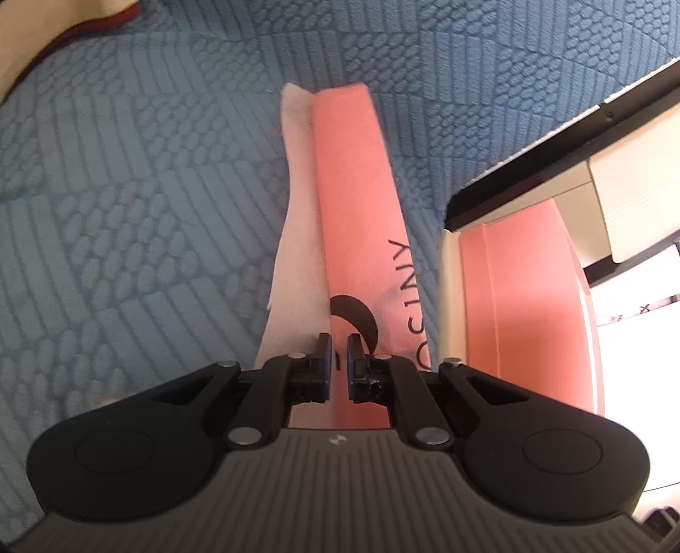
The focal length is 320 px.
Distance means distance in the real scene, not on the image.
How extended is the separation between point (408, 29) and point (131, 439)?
0.277 metres

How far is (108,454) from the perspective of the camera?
0.044 meters

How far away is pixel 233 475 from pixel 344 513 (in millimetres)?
21

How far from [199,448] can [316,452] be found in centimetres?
2.3

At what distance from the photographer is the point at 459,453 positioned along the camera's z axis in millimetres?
51

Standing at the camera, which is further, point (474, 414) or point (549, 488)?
point (474, 414)

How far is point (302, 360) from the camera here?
0.106 metres

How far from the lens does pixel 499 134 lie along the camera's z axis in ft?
0.798

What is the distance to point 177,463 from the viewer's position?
4.6cm

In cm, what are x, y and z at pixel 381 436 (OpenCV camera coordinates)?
(0.8, 3.4, 5.9)

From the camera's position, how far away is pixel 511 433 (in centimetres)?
5.1

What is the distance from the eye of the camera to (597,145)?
23.9cm

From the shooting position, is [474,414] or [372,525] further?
[474,414]

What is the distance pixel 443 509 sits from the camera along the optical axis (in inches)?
1.56

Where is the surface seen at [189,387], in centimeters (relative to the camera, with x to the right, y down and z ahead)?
(-4.2, 3.2, 7.6)
